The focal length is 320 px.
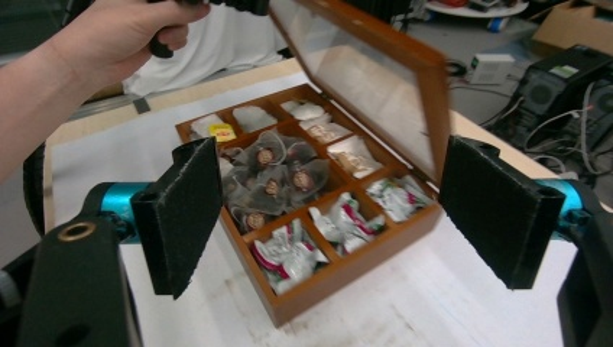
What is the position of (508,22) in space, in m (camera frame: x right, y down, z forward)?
(1.619, -1.207, 2.501)

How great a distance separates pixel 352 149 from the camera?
362 mm

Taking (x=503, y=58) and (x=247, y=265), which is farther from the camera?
(x=503, y=58)

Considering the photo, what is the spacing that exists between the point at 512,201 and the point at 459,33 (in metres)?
2.745

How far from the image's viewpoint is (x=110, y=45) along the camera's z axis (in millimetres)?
282

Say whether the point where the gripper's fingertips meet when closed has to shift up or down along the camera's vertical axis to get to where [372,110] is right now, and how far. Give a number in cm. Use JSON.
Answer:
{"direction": "up", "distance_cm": 6.7}

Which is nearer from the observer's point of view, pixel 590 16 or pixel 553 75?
pixel 553 75

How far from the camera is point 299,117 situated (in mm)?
391

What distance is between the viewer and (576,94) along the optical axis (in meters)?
1.287

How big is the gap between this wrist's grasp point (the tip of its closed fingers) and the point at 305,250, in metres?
0.171

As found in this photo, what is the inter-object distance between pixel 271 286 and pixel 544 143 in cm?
165.0

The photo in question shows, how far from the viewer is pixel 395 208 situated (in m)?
0.302

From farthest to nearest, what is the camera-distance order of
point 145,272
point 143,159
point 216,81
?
point 216,81 > point 143,159 > point 145,272

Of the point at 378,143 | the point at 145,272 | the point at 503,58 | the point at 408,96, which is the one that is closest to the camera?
the point at 408,96

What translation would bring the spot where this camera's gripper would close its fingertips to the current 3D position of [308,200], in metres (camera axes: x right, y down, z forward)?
(-0.006, 0.022, 0.214)

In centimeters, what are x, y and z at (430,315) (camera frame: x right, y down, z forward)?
(11.1, 12.9, 28.0)

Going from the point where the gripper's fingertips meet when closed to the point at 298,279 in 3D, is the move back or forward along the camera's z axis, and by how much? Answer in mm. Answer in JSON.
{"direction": "forward", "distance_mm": 143}

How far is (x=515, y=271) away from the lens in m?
0.077

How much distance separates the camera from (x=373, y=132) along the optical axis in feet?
1.183

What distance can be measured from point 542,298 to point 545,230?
0.295m

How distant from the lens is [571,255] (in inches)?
12.72

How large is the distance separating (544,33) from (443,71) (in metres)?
2.525

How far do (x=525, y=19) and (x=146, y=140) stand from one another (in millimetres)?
3126

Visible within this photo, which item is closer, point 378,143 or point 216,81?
point 378,143

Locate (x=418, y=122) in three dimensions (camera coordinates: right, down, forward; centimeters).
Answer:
(8.0, -3.6, 22.4)

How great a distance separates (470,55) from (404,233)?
2259 mm

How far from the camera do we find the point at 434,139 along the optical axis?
226 millimetres
